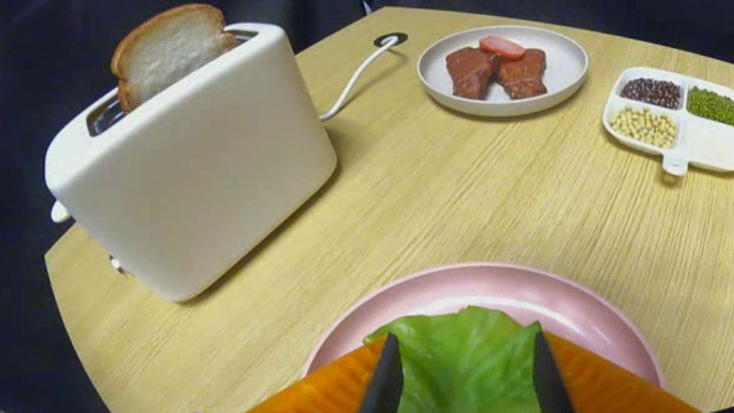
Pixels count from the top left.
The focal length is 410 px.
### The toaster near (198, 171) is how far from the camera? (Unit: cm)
27.0

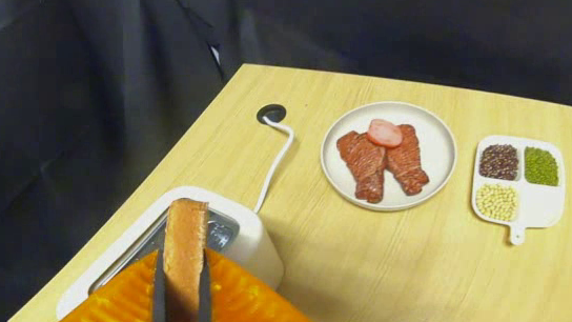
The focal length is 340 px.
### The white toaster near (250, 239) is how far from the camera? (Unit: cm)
28.3

